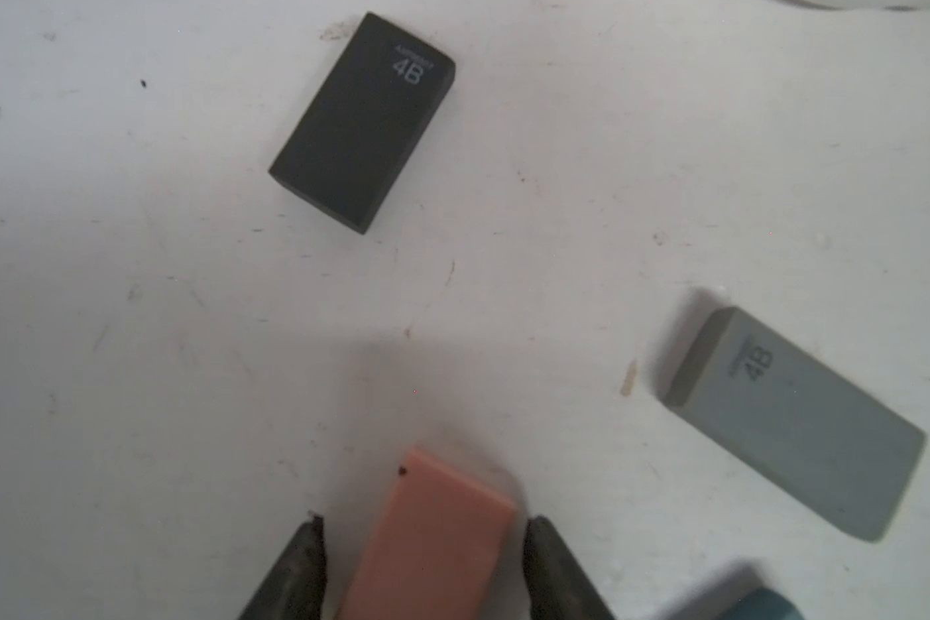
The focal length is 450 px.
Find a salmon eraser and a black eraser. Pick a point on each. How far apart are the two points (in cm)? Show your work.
Salmon eraser: pixel (419, 581), depth ≈ 8.9 cm
Black eraser: pixel (340, 161), depth ≈ 10.1 cm
Offset across the image ≈ 8.4 cm
Depth offset = 10.1 − 8.9 = 1.2 cm
Straight-line distance = √(offset across the image² + depth offset²) = √(8.4² + 1.2²) = 8.5 cm
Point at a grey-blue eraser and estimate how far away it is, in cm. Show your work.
Position in the image: (804, 426)
Edges: (763, 475), (833, 371)
Apparent span = √((833 − 763)² + (475 − 371)²) = 125 px
True span ≈ 2.5 cm
Depth = focal length × true span ÷ apparent span = 450 × 2.5 ÷ 125 = 9.0 cm
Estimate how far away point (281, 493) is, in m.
0.100
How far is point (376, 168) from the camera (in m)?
0.102
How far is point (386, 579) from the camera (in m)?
0.089
